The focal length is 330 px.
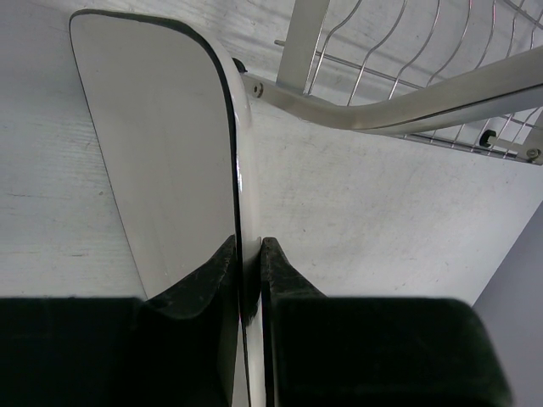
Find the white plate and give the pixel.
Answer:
[161, 144]

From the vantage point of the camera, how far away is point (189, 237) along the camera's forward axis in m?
0.186

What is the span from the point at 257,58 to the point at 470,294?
0.701m

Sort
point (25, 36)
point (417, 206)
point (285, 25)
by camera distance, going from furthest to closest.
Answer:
point (417, 206), point (285, 25), point (25, 36)

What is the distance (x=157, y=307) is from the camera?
7.0cm

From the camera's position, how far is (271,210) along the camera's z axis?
0.316 meters

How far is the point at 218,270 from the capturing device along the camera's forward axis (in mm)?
100

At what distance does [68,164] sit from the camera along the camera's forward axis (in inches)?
8.36

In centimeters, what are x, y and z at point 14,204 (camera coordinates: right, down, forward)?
(-15.8, -0.1, 20.8)

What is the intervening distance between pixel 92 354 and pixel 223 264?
74 mm

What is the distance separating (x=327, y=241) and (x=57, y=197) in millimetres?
268

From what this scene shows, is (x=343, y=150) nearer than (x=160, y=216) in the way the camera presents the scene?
No

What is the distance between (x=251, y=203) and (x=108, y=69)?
11.6 centimetres

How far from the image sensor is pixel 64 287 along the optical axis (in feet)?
0.825

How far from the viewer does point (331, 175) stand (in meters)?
0.332

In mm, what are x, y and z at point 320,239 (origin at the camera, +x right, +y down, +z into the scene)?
(61, 36, 371)

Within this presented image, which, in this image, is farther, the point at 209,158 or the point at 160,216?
the point at 160,216

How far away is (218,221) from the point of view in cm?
15.8
